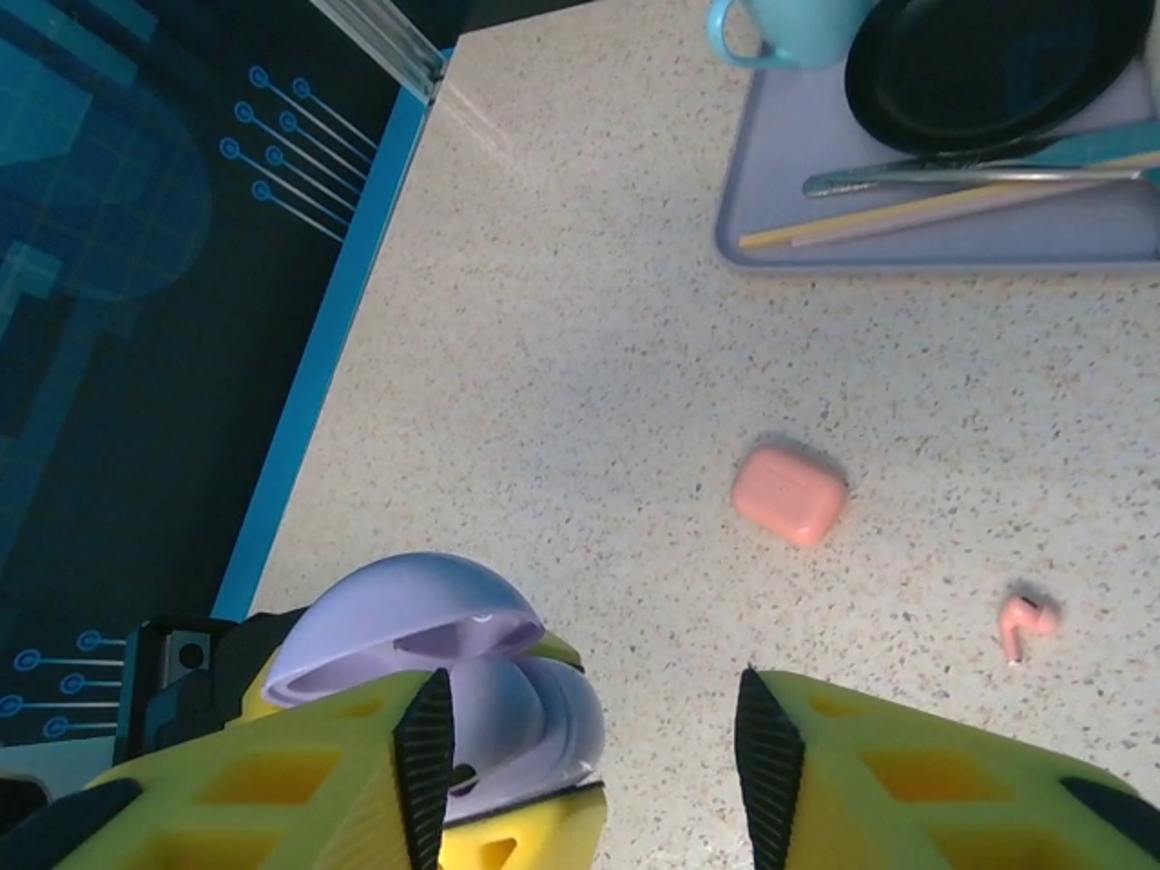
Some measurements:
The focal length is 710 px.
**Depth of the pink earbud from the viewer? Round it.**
32 centimetres or so.

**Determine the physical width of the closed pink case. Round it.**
6 centimetres wide.

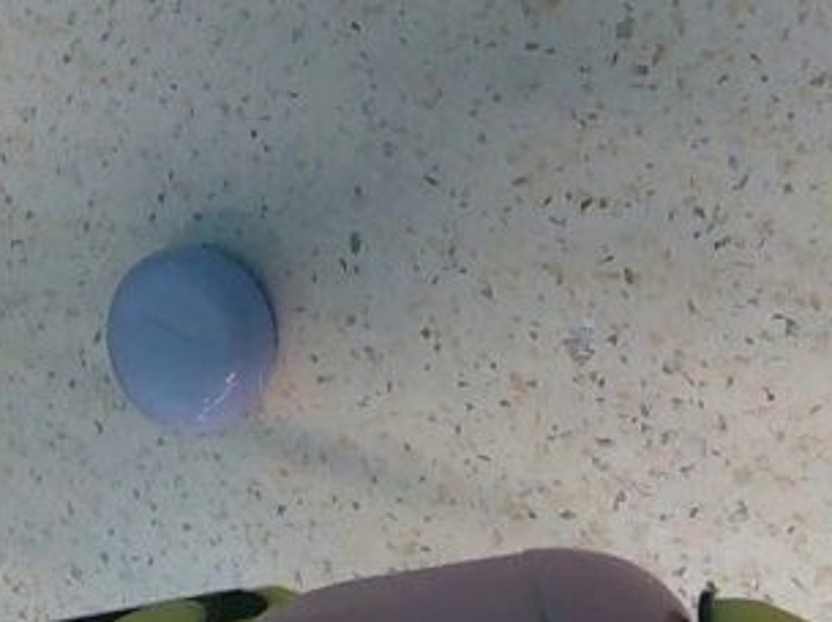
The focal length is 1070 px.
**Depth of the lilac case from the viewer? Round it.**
27 centimetres or so.

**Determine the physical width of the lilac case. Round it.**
5 centimetres wide.

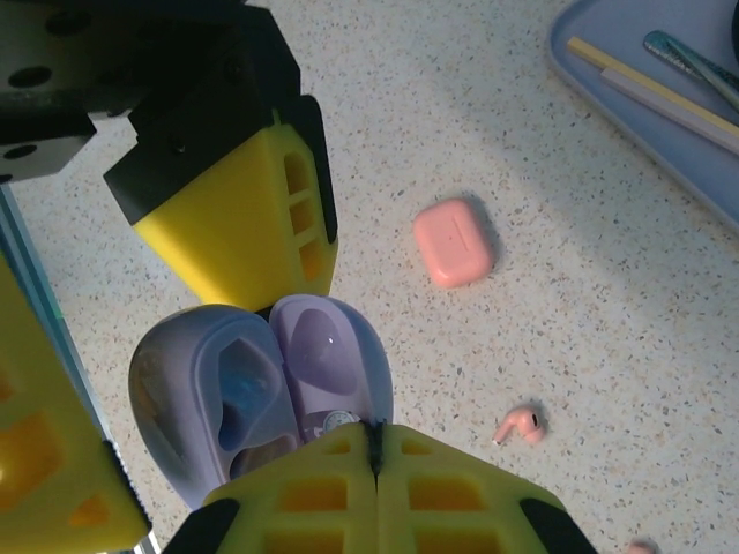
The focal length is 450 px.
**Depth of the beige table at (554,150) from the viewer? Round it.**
32 centimetres or so.

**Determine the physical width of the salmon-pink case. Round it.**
5 centimetres wide.

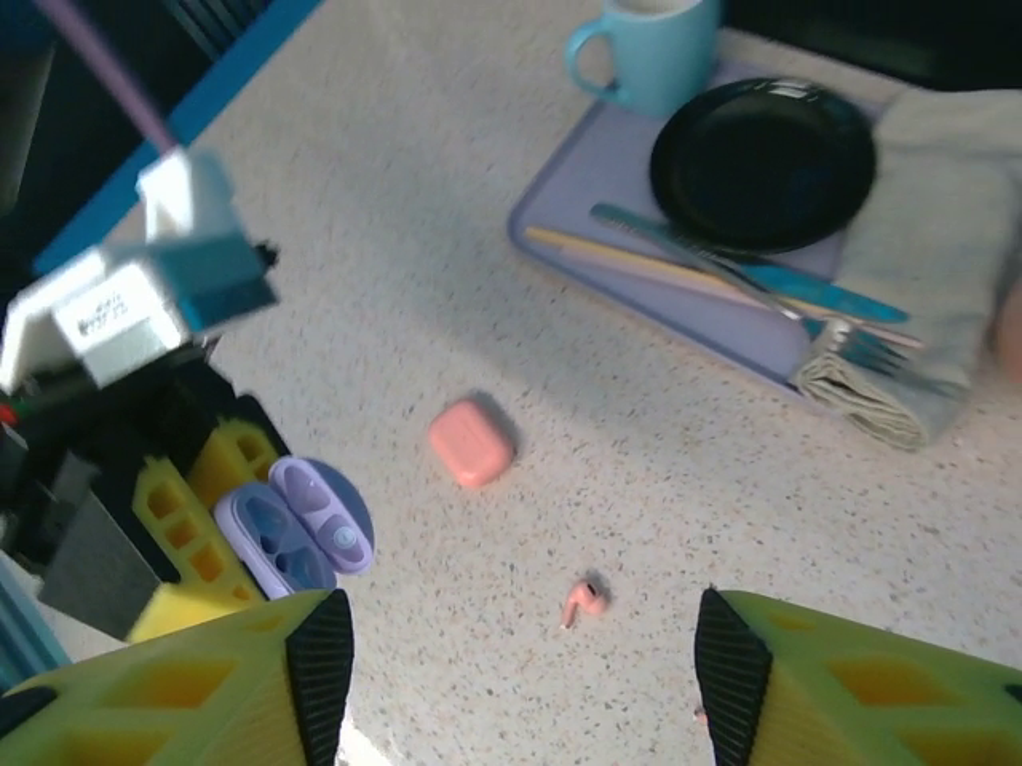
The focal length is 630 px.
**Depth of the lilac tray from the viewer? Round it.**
46 centimetres or so.

